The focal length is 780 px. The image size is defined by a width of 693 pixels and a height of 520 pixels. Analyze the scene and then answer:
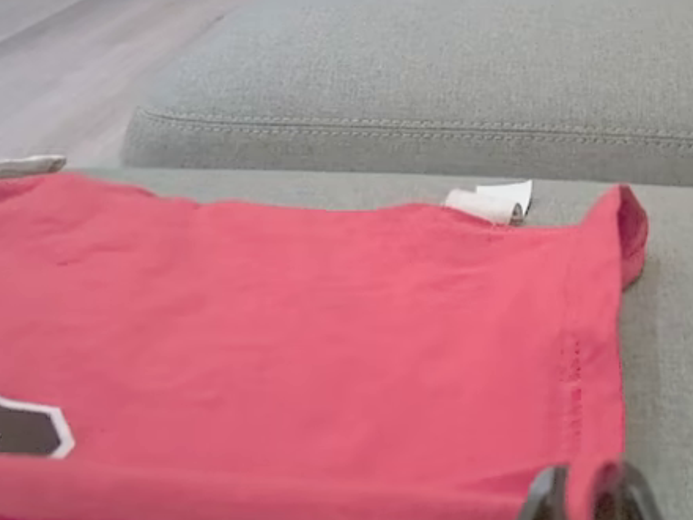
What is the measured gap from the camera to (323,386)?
0.215 meters

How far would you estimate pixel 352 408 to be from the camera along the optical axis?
0.671 feet

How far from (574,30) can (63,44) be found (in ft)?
5.398

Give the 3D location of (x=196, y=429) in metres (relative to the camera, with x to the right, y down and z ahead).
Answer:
(-0.037, 0.043, 0.208)

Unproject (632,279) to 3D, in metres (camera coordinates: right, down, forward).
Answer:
(0.095, 0.004, 0.257)

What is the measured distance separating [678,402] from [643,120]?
332 millimetres

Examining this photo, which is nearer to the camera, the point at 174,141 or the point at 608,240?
the point at 608,240

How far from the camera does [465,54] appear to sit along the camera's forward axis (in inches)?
22.34

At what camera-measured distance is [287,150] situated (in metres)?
0.552

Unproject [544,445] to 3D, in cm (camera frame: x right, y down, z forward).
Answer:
(4.4, 4.2, 17.5)

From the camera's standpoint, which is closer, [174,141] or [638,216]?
[638,216]

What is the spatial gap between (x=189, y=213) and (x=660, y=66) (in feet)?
1.174

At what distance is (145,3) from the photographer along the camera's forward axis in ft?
7.479

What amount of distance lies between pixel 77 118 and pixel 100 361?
4.717 feet

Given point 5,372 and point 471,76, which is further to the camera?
point 471,76

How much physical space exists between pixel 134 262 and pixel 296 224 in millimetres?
55

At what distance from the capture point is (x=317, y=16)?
0.655m

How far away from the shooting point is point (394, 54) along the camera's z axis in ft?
1.905

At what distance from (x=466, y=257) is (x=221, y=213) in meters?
0.095

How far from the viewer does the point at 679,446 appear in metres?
0.184

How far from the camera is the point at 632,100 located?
503 millimetres
